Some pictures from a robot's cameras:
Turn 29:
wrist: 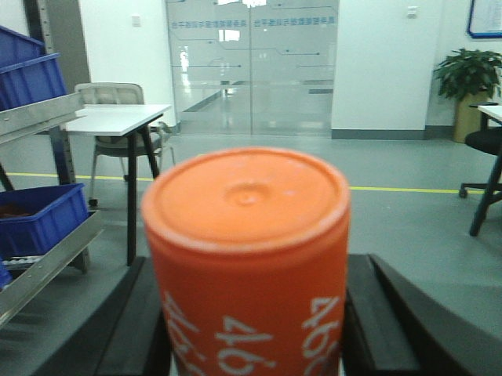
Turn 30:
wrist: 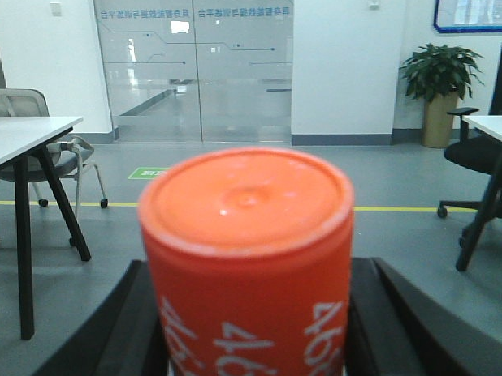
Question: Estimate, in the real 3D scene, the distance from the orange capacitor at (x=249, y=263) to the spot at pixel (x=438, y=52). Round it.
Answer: Around 394 centimeters.

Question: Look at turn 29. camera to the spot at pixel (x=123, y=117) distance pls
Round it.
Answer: Around 207 centimeters.

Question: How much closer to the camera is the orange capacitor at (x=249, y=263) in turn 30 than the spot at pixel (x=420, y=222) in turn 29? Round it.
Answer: 227 centimeters.

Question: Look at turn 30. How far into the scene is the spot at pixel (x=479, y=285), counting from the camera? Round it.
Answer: Around 179 centimeters.

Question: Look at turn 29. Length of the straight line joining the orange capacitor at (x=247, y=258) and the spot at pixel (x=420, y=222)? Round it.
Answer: Around 251 centimeters.

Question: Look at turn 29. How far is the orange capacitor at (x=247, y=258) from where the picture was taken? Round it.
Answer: Around 7 centimeters.

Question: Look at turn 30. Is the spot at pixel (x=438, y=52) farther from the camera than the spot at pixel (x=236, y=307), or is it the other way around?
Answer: The spot at pixel (x=438, y=52).

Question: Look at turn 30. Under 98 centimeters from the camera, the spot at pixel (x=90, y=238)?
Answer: No.

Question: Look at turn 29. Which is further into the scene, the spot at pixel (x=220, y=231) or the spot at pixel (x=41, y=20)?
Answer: The spot at pixel (x=41, y=20).

